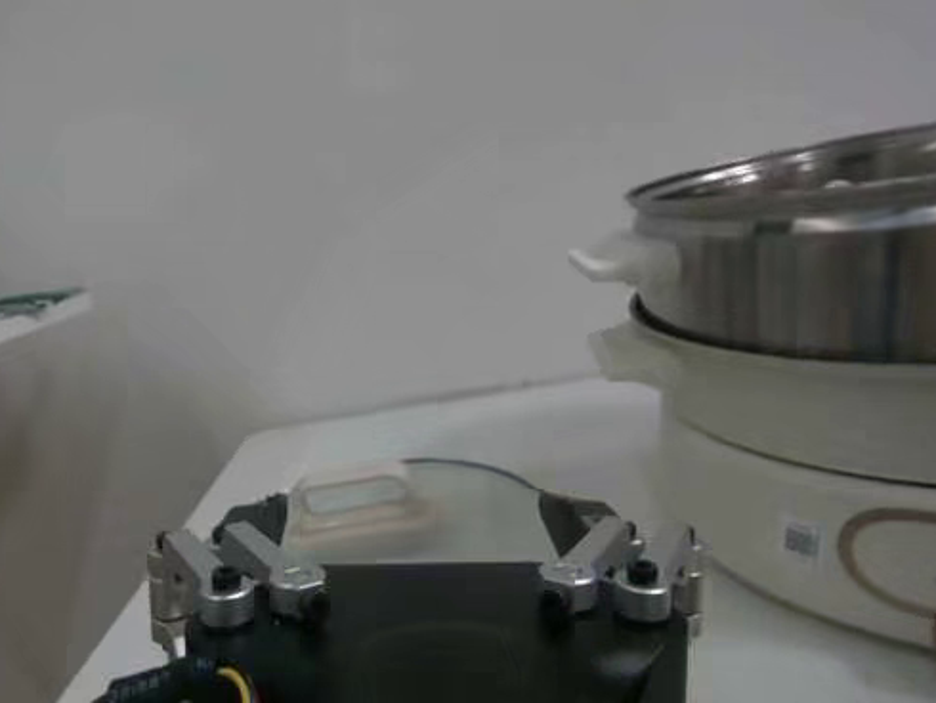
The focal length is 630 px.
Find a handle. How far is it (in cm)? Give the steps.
Location: (633, 260)
Edges: (570, 259), (679, 259)
Apparent size = 679 − 570 = 109 px
Actual size ≈ 6.0 cm
Distance = focal length × actual size / apparent size = 630 × 6.0 / 109 = 34.7 cm
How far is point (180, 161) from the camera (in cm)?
69.7
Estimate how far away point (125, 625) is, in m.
0.431
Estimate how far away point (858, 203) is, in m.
0.241
